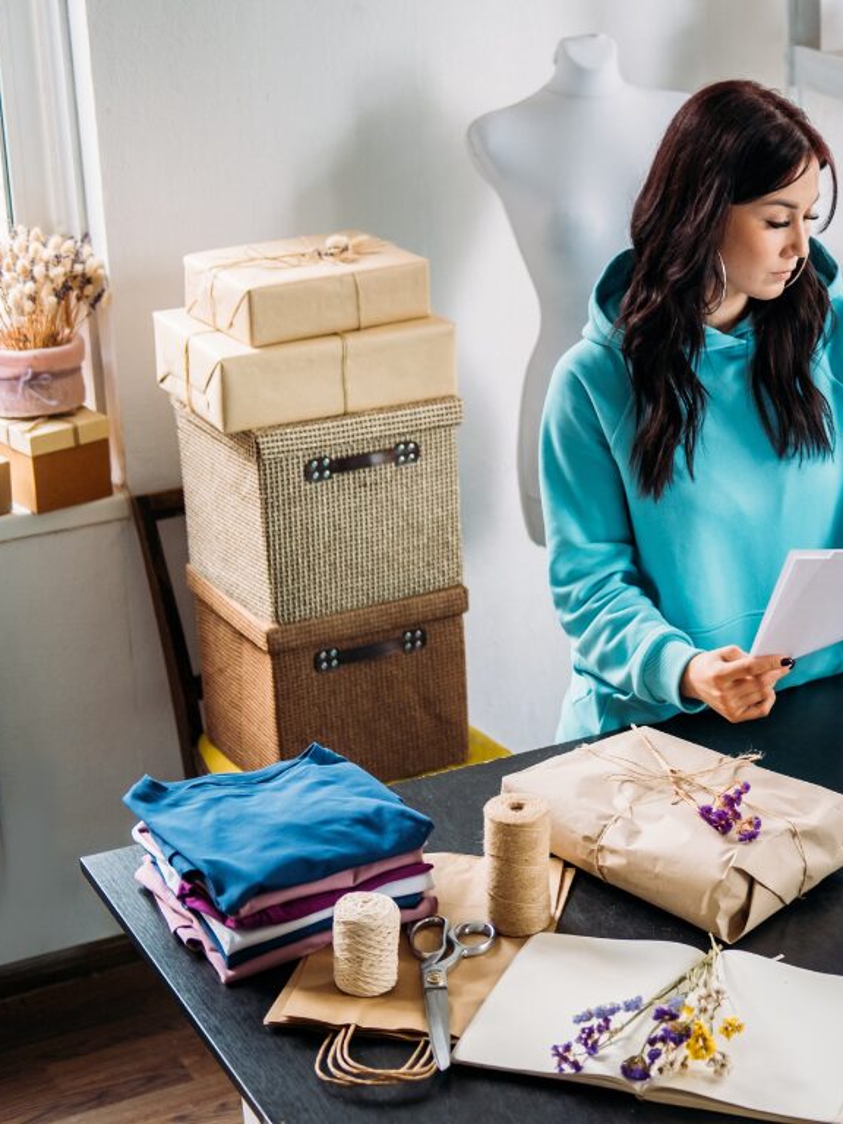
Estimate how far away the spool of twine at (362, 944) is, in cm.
152.3
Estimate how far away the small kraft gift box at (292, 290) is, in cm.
269.7
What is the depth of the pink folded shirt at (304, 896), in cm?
159.9
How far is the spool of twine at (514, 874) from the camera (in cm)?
162.3
